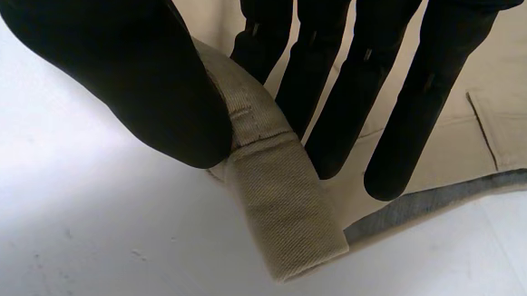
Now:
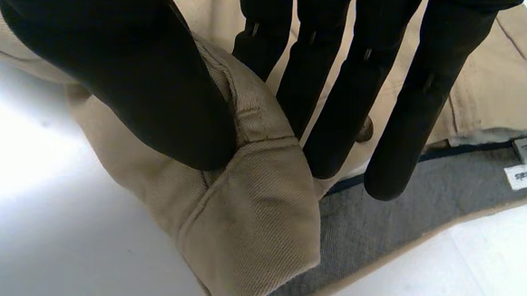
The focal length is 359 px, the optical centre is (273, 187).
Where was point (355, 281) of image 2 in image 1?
[385, 238]
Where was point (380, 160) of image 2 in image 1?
on the gripper
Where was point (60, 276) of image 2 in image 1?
[150, 216]
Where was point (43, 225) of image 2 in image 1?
[137, 177]
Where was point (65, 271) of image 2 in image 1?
[154, 212]
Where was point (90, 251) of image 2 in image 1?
[172, 198]
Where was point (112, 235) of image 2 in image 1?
[188, 187]
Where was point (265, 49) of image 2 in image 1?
on the gripper
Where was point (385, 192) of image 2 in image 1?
on the gripper
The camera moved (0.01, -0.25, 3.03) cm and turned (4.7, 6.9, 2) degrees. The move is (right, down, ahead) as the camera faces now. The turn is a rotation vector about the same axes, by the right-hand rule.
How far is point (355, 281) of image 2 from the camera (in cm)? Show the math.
In image 1: (385, 238)
Lens distortion: small
Without the rotation = (385, 238) rotated by (-4.7, -6.9, -2) degrees = (342, 263)
Parallax in y = 263 − 281 = -18 px
Pixels from centre = 263 − 187 = 76 px
Depth = (focal length × move down − pixels from centre × move ahead) / parallax = (359 × (-0.25) − 76 × 3.03) / (-18) = (-89.75 − 230.28) / (-18) = -320.03 / (-18) = 17.8 cm
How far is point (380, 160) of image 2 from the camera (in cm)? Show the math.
In image 1: it moves with the camera, so can't triangulate
Depth ≈ 13.2 cm
